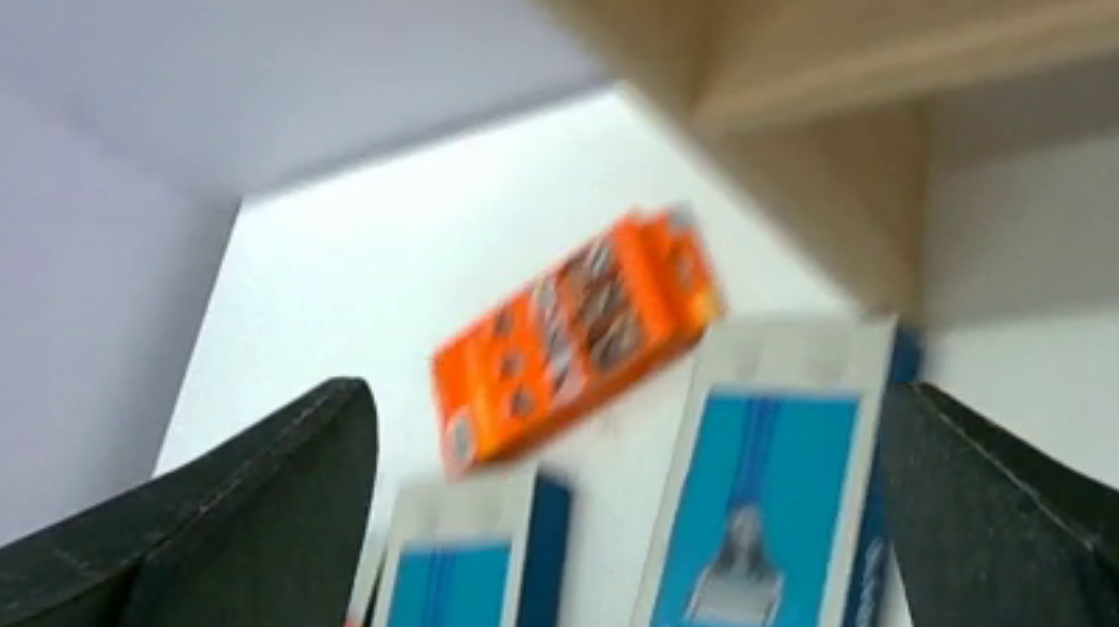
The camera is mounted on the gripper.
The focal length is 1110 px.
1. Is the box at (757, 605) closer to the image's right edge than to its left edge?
yes
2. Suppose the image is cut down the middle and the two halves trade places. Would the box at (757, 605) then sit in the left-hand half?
yes
